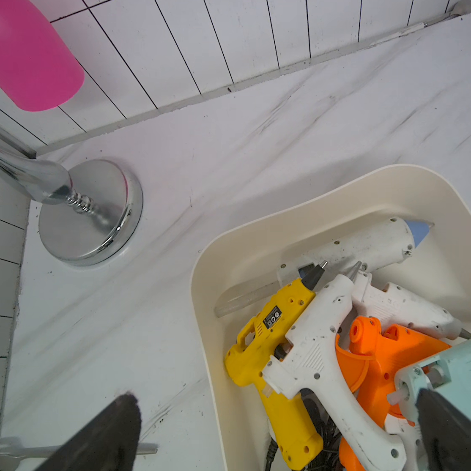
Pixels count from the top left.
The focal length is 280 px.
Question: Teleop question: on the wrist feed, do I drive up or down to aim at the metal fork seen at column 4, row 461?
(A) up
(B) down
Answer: (B)

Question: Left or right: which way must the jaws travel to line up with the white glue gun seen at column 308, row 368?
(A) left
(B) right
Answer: (B)

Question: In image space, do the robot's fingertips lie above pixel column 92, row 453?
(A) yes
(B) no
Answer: (A)

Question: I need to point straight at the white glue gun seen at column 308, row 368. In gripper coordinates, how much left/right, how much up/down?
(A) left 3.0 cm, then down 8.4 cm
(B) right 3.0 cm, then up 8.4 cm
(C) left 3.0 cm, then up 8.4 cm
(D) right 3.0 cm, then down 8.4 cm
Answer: (D)

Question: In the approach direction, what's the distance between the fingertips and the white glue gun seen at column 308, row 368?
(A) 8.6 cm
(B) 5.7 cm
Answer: (A)

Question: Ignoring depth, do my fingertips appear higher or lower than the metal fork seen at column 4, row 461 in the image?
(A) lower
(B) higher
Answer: (B)

